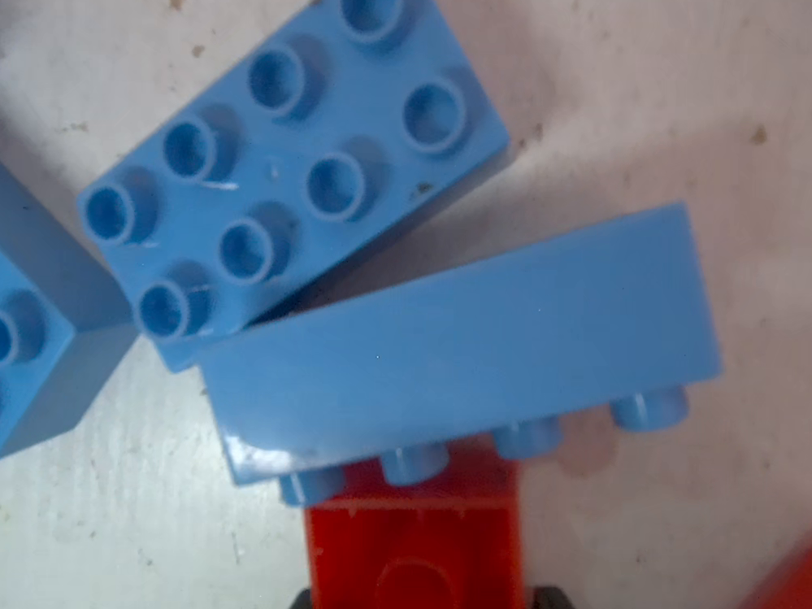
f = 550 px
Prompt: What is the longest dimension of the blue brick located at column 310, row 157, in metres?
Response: About 0.062 m

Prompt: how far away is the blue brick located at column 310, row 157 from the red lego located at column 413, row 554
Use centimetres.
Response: About 5.7 cm

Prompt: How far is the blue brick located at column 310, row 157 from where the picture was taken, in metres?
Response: About 0.080 m

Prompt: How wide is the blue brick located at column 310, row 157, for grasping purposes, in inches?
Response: About 1.2 in

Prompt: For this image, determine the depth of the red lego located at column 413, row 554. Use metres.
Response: About 0.081 m

